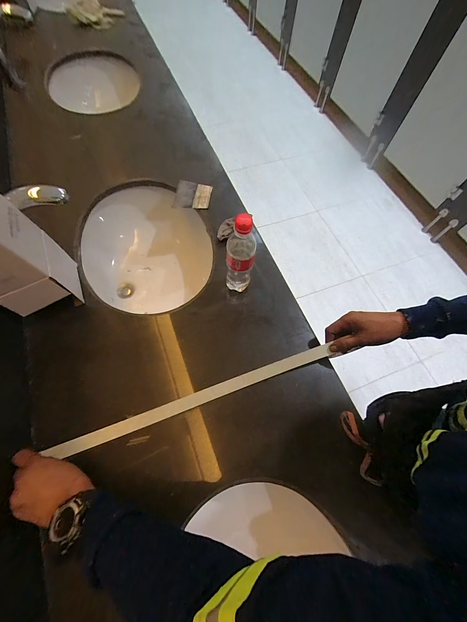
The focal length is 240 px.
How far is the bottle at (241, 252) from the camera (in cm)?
47.3
